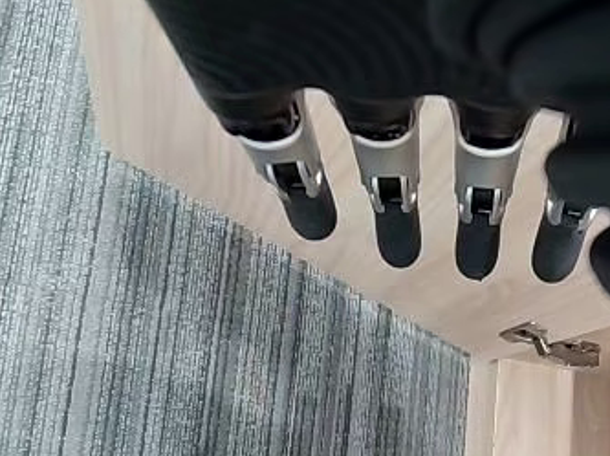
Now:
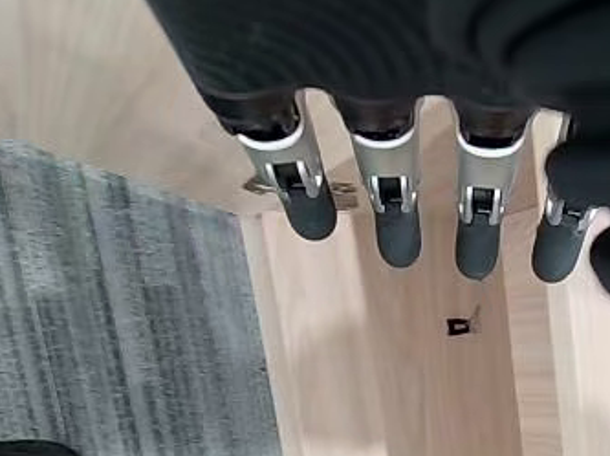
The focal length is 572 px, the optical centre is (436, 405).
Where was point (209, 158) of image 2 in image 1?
[482, 308]
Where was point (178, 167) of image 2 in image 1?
[448, 312]
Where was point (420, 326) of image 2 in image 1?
out of view
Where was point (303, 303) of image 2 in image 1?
[515, 446]
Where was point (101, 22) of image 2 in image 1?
hidden
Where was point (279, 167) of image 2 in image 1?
on the gripper
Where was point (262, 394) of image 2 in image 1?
out of view
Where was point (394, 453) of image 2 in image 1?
out of view
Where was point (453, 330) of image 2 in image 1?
out of view
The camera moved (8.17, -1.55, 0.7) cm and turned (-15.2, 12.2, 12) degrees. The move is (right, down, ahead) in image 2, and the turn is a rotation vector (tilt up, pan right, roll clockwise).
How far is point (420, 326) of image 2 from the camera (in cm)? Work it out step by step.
Match in image 1: out of view, so can't triangulate
Depth ≈ 66.3 cm
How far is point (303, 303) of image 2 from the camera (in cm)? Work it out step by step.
Match in image 1: (515, 446)
Lens distortion: small
Corrected for the turn = (515, 446) rotated by (15.2, -12.2, -12) degrees = (384, 289)
Disparity in x = 384 - 303 = 81 px
Pixels from centre = 384 - 436 = -52 px
Depth = (focal length · move right - pixels from centre · move ahead) / disparity = (572 · 8.17 - (-52) · 0.7) / 81 = (4673.24 - (-36.4)) / 81 = 4709.64 / 81 = 58.1 cm
